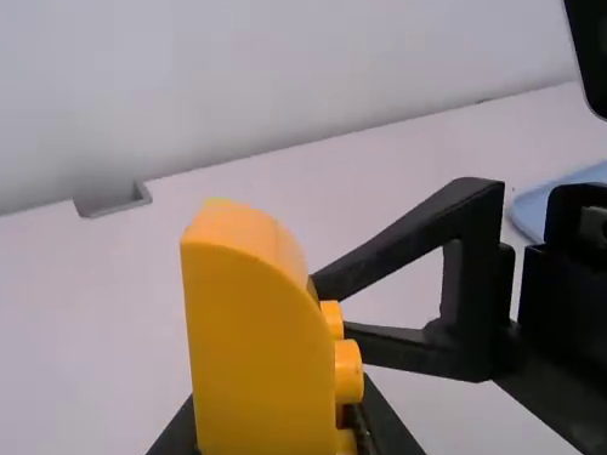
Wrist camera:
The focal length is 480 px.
<question>What's the camera depth reading for the spot at pixel (89, 336)?
Options: 12.8 in | 7.3 in</question>
<answer>12.8 in</answer>
<question>Which one's further back, the spot at pixel (497, 259) or the spot at pixel (537, 165)?
Options: the spot at pixel (497, 259) | the spot at pixel (537, 165)</question>
<answer>the spot at pixel (537, 165)</answer>
<question>Distance from camera: which is greater, the spot at pixel (324, 421) or the spot at pixel (135, 248)?
Options: the spot at pixel (135, 248) | the spot at pixel (324, 421)</question>
<answer>the spot at pixel (135, 248)</answer>
<question>Which lies at the greater depth: the spot at pixel (350, 146) or the spot at pixel (452, 370)?
Options: the spot at pixel (452, 370) | the spot at pixel (350, 146)</question>
<answer>the spot at pixel (350, 146)</answer>
<question>Length of the straight line joining the spot at pixel (452, 370) and the spot at pixel (497, 259)?
Options: 3.2 in | 1.5 in</question>
<answer>1.5 in</answer>
<question>How far off is the spot at pixel (350, 146) from the spot at pixel (537, 165)?
Options: 9.6 in | 16.8 in | 29.5 in</question>
<answer>9.6 in</answer>
